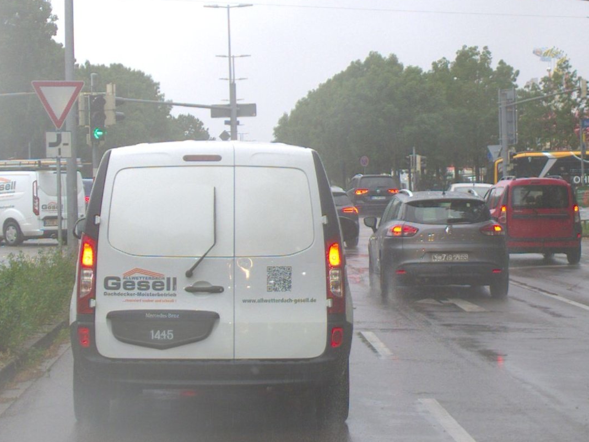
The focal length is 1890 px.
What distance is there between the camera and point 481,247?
24.6 meters

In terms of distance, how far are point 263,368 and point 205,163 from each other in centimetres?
125

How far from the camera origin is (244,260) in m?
11.1

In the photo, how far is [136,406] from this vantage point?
1117 centimetres

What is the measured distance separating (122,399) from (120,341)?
1.24 feet

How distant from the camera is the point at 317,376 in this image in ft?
36.4

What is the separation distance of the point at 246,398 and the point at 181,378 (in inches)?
16.0

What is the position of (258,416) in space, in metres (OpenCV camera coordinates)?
(-0.21, 1.14, 11.07)

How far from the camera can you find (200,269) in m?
11.0

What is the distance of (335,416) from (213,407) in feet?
2.40

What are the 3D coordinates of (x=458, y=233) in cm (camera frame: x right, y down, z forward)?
(212, 16, 2455)

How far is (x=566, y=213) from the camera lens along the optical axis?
3515 cm

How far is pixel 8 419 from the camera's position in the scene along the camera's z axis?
12.1 metres

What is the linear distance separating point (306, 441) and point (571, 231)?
80.5ft

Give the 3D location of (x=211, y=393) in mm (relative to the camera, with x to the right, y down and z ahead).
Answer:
(-484, 1002, 11012)

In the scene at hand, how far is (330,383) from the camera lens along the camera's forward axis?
36.4ft

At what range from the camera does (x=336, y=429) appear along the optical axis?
11.4m

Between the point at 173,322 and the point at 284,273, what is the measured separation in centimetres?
71
